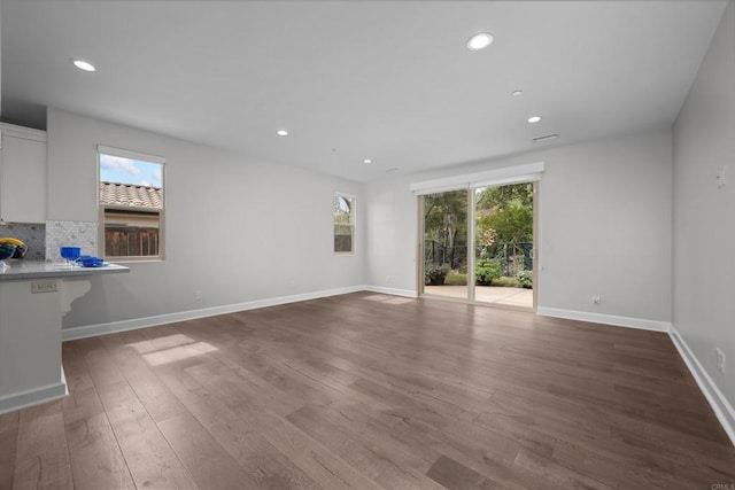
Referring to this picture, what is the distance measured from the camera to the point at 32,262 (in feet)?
10.7

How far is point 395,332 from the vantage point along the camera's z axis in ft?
12.5

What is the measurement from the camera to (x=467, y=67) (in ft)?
8.35

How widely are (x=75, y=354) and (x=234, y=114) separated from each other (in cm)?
312

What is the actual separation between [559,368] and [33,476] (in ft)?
11.9

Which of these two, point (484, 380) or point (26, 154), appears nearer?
point (484, 380)

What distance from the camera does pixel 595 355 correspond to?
3.01m

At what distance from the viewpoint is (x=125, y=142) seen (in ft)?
12.6

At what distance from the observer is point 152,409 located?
1986 mm

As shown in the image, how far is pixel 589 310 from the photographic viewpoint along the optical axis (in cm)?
439

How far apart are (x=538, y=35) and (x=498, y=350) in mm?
2899

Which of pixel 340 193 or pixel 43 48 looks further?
pixel 340 193

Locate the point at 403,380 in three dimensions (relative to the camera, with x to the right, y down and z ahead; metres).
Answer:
(0.30, 1.14, 2.42)

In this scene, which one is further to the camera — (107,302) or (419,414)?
(107,302)

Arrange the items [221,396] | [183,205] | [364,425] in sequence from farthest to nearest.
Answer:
[183,205] → [221,396] → [364,425]

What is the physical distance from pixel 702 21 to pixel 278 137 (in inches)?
170

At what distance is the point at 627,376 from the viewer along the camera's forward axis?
2.50 m

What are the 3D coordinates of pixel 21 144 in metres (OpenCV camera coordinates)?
(-3.87, -1.13, 3.21)

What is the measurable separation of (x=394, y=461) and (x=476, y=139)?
13.6ft

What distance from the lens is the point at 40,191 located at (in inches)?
131

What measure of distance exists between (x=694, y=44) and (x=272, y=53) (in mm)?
3335

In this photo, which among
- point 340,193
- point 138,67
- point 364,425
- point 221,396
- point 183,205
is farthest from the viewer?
point 340,193

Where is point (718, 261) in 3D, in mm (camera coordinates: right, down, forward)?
(2569, 118, 2105)
